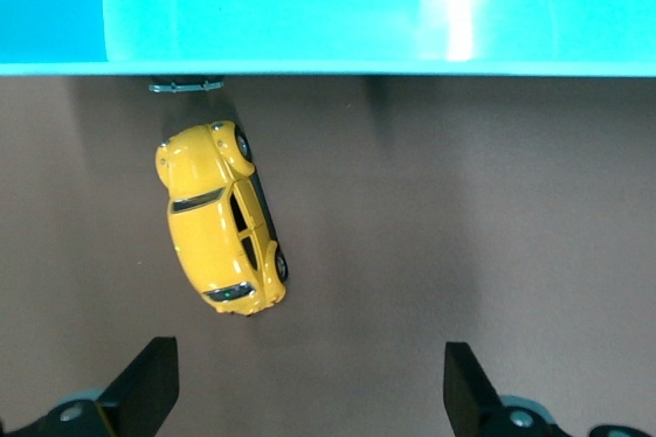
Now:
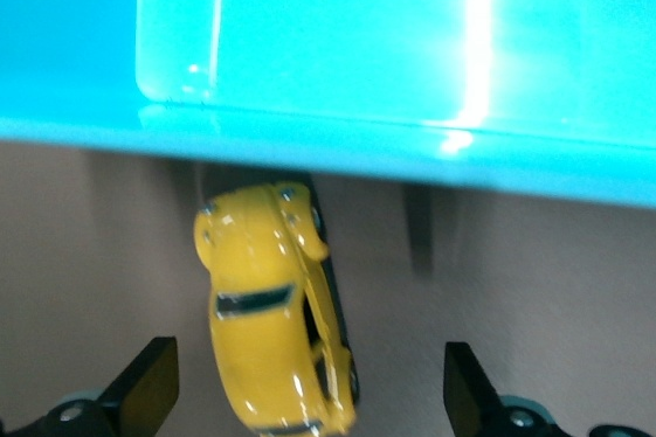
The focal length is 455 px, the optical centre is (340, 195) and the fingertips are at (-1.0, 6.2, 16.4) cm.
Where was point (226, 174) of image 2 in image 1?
[179, 121]
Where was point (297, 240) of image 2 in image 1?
[227, 159]
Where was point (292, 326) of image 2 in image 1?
[223, 215]
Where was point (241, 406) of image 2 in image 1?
[193, 275]
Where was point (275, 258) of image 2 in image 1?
[210, 171]
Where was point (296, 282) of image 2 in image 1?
[225, 186]
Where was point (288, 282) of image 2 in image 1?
[219, 186]
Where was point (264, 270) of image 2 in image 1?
[203, 180]
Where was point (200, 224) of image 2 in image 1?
[159, 155]
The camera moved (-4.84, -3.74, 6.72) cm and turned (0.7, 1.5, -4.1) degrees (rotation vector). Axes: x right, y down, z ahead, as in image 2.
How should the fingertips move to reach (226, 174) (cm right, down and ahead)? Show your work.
Same point in image 1: (179, 121)
Lens distortion: small
Without the rotation = (179, 121) rotated by (-0.7, -1.5, 4.1) degrees = (171, 114)
Parallax in y = 114 - 174 = -60 px
Pixels from centre = 114 - 195 = -81 px
Depth = (focal length × move down - pixels from centre × move ahead) / parallax = (455 × (-3.74) - (-81) × 6.72) / (-60) = (-1701.7 - (-544.32)) / (-60) = -1157.38 / (-60) = 19.3 cm
Right of the camera = (x - centre x) × depth / focal length = (226 - 340) × 19.3 / 455 = -4.8 cm
Down from the camera = (y - centre y) × depth / focal length = (174 - 195) × 19.3 / 455 = -0.9 cm
Offset = (right, down, depth) - fingertips = (-4.8, -0.9, 19.3) - (-1.0, 6.2, 16.4) = (-3.8, -7.1, 2.9) cm
Would closing now pinch that exact spot? no
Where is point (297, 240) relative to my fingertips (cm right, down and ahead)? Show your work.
Same point in image 1: (227, 159)
Lens distortion: small
Without the rotation = (227, 159) rotated by (-0.7, -1.5, 4.1) degrees = (217, 156)
Parallax in y = 156 - 240 = -84 px
Pixels from centre = 156 - 195 = -39 px
Depth = (focal length × move down - pixels from centre × move ahead) / parallax = (455 × (-3.74) - (-39) × 6.72) / (-84) = (-1701.7 - (-262.08)) / (-84) = -1439.62 / (-84) = 17.1 cm
Right of the camera = (x - centre x) × depth / focal length = (297 - 340) × 17.1 / 455 = -1.6 cm
Down from the camera = (y - centre y) × depth / focal length = (240 - 195) × 17.1 / 455 = 1.7 cm
Offset = (right, down, depth) - fingertips = (-1.6, 1.7, 17.1) - (-1.0, 6.2, 16.4) = (-0.6, -4.5, 0.7) cm
Would closing now pinch that exact spot? no
